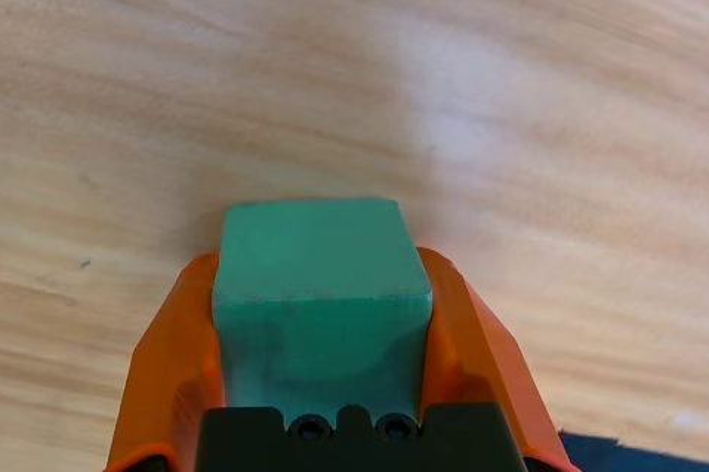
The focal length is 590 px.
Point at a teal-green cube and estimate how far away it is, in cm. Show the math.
Location: (324, 286)
Edge pixels: (213, 313), (431, 307)
Span in the image = sqrt((431 - 213)^2 + (313 - 307)^2) = 218 px
True span ≈ 4.1 cm
Depth = focal length * true span / span in the image = 590 * 4.1 / 218 = 11.1 cm
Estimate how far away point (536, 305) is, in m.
0.156
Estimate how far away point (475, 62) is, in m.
0.124
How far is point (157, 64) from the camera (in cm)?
12.6
